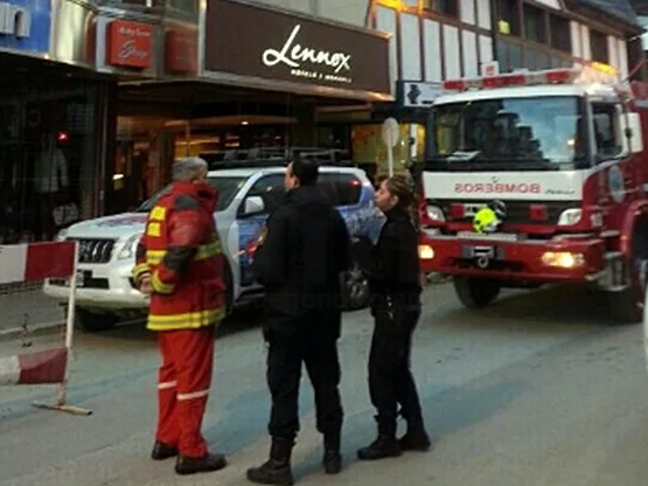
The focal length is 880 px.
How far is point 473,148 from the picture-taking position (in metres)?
10.1

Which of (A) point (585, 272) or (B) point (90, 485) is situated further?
(A) point (585, 272)

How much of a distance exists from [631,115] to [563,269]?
2.25 m

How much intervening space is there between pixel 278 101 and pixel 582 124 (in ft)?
31.1

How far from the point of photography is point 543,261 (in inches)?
366

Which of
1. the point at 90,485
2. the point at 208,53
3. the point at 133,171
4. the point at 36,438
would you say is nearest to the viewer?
the point at 90,485

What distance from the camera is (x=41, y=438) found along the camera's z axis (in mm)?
5994

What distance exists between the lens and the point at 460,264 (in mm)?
9830

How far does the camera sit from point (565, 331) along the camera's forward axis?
9.85 m

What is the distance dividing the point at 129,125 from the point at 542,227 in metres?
9.55

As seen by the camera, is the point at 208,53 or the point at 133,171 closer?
the point at 208,53

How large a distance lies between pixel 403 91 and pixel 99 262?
38.1 ft

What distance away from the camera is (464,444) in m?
5.70

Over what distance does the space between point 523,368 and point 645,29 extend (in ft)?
94.9

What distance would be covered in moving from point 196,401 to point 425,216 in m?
5.54

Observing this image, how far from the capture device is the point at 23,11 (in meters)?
11.2

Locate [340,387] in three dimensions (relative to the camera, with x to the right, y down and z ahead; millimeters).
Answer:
(136, 1203, 7318)

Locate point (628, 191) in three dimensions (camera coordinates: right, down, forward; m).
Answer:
(3.52, -0.60, 10.16)

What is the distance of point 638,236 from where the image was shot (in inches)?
410

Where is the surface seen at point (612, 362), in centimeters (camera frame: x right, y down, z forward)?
(264, 110, 807)

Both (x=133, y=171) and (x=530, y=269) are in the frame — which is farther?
(x=133, y=171)

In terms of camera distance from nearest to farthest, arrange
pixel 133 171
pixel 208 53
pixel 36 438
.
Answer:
1. pixel 36 438
2. pixel 208 53
3. pixel 133 171

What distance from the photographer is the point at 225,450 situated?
5696 millimetres
